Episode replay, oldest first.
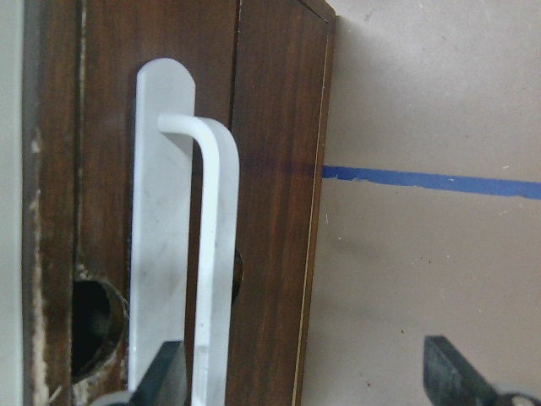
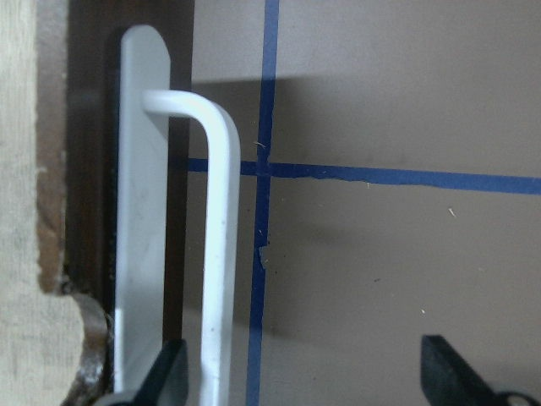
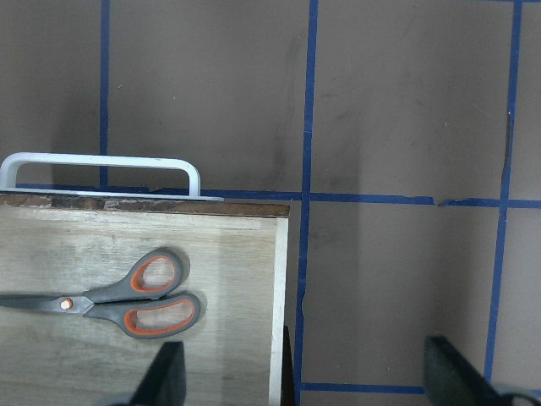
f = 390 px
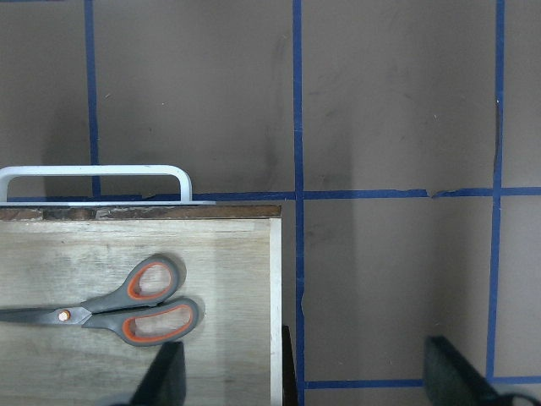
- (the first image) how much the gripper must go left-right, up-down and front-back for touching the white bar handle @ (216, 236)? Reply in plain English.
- 1.3 inches to the left, 1.9 inches up and 0.5 inches back in the hand's frame.
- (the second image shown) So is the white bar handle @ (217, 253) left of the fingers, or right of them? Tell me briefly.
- Confirmed: left.
